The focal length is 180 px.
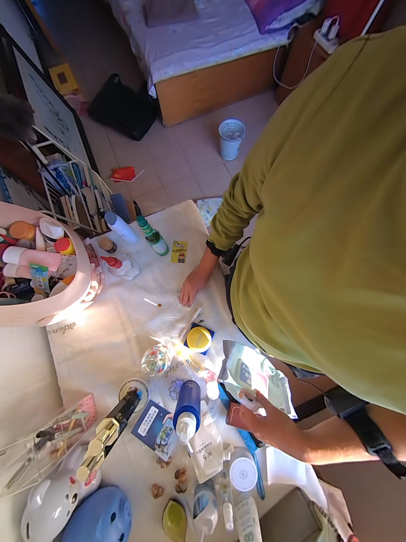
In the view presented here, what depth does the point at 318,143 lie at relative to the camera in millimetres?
177

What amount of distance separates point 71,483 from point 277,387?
1.850ft

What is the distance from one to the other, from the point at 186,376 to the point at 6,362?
51.3cm

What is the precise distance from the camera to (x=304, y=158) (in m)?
0.191

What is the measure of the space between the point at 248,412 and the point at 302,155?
1.496 ft

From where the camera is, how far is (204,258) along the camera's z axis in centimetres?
55.7

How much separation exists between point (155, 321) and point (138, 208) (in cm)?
113.2

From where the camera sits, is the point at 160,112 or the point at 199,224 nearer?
the point at 199,224

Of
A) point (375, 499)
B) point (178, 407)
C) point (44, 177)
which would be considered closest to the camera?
point (178, 407)

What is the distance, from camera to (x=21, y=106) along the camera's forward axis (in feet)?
1.967

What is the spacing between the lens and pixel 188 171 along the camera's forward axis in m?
1.625

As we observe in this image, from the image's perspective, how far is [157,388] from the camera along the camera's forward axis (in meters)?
0.572

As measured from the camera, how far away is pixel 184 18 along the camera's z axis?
4.527 feet

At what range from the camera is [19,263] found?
0.471 m

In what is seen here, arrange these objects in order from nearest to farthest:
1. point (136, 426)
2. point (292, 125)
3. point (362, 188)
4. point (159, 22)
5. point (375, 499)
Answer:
point (362, 188) → point (292, 125) → point (136, 426) → point (375, 499) → point (159, 22)

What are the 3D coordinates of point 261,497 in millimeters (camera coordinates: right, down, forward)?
(168, 644, 512)

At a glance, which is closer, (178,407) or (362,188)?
(362,188)

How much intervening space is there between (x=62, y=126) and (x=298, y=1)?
1.990m

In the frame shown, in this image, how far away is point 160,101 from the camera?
1.485 meters

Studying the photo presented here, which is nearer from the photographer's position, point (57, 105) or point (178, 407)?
point (178, 407)

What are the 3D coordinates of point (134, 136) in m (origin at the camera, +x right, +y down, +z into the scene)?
(-0.632, -1.235, 1.649)

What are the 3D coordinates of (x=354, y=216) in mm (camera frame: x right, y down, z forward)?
(143, -52, 170)

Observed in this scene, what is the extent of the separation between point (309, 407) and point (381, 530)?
0.625 metres
